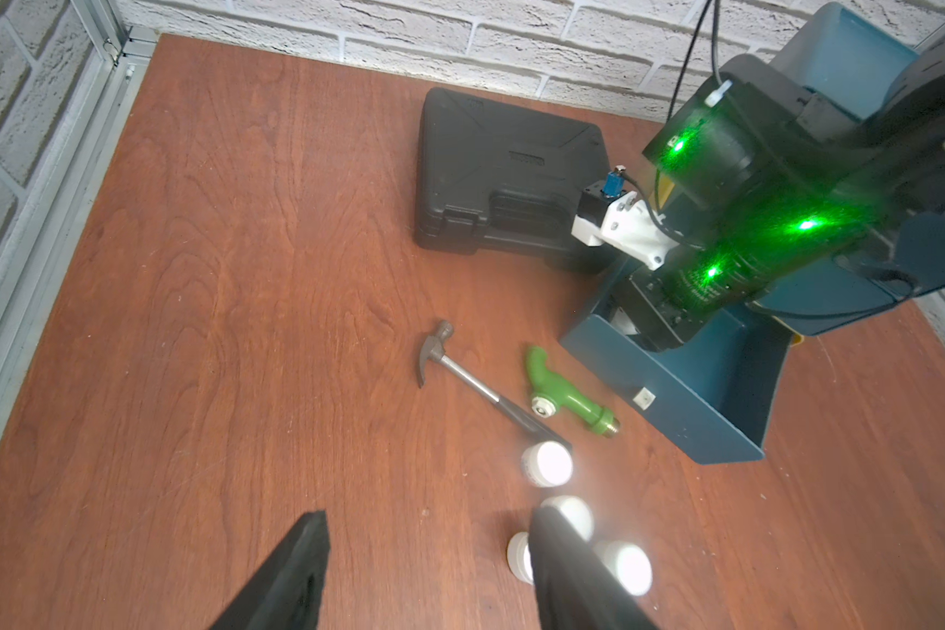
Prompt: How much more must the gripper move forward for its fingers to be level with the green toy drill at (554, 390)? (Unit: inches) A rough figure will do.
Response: 9

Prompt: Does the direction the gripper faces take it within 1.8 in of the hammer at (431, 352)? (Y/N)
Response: N

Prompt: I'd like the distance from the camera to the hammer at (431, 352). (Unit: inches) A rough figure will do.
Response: 14

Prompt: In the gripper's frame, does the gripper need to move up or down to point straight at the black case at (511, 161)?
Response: up

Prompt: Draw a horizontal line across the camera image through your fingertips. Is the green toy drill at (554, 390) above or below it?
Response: above

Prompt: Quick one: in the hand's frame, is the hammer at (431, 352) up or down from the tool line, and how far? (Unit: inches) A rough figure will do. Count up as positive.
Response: -4

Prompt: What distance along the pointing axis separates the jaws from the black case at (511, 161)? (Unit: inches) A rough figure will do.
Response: 14

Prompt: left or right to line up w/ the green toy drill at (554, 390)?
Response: right

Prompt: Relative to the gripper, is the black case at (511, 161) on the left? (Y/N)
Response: N

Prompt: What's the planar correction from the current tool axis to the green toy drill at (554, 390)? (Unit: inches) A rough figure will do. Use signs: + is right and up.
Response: (5, -5)

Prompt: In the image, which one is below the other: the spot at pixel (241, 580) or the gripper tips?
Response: the spot at pixel (241, 580)

